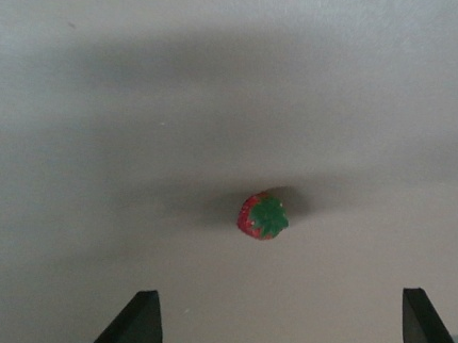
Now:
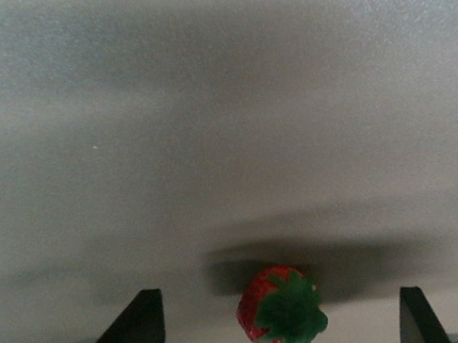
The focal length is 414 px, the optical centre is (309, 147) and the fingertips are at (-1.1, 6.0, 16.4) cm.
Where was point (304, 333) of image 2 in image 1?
[274, 226]
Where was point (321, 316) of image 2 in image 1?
[284, 219]
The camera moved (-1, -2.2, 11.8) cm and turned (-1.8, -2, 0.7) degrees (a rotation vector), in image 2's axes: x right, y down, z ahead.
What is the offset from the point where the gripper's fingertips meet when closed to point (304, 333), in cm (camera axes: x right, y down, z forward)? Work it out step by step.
Match in image 1: (274, 226)
Lens distortion: small
Without the rotation = (274, 226) rotated by (1.8, 2, -0.7) degrees = (290, 213)
Disparity in y = 213 − 333 = -120 px
Pixels from centre = 213 − 147 = 66 px
Depth = (focal length × move down − pixels from centre × move ahead) / disparity = (414 × (-2.2) − 66 × 11.8) / (-120) = (-910.8 − 778.8) / (-120) = -1689.6 / (-120) = 14.1 cm
Right of the camera = (x − centre x) × depth / focal length = (304 − 309) × 14.1 / 414 = -0.2 cm
Down from the camera = (y − centre y) × depth / focal length = (333 − 147) × 14.1 / 414 = 6.3 cm
Offset = (right, down, depth) − fingertips = (-0.2, 6.3, 14.1) − (-1.1, 6.0, 16.4) = (0.9, 0.3, -2.3) cm
If I closed now, would that point be between the fingertips? yes
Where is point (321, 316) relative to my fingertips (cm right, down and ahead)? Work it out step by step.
Match in image 1: (284, 219)
Lens distortion: small
Without the rotation = (284, 219) rotated by (1.8, 2, -0.7) degrees = (299, 206)
Disparity in y = 206 − 316 = -110 px
Pixels from centre = 206 − 147 = 59 px
Depth = (focal length × move down − pixels from centre × move ahead) / disparity = (414 × (-2.2) − 59 × 11.8) / (-110) = (-910.8 − 696.2) / (-110) = -1607 / (-110) = 14.6 cm
Right of the camera = (x − centre x) × depth / focal length = (321 − 309) × 14.6 / 414 = 0.4 cm
Down from the camera = (y − centre y) × depth / focal length = (316 − 147) × 14.6 / 414 = 6.0 cm
Offset = (right, down, depth) − fingertips = (0.4, 6.0, 14.6) − (-1.1, 6.0, 16.4) = (1.5, 0.0, -1.8) cm
If I closed now, would that point be between the fingertips? yes
